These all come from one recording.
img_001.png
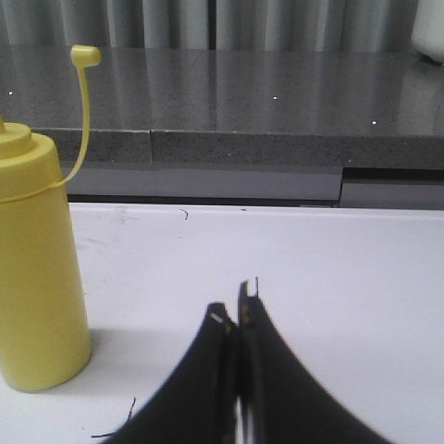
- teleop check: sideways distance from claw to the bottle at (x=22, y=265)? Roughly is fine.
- Left by 122 millimeters.
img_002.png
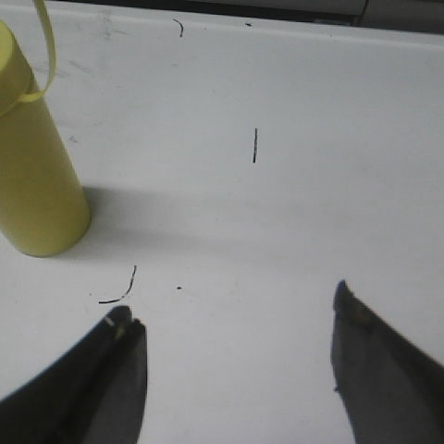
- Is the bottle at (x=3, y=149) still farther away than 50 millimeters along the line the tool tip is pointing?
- Yes.
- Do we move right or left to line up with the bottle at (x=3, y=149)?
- Left.
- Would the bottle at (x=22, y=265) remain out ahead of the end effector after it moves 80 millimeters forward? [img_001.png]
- Yes.
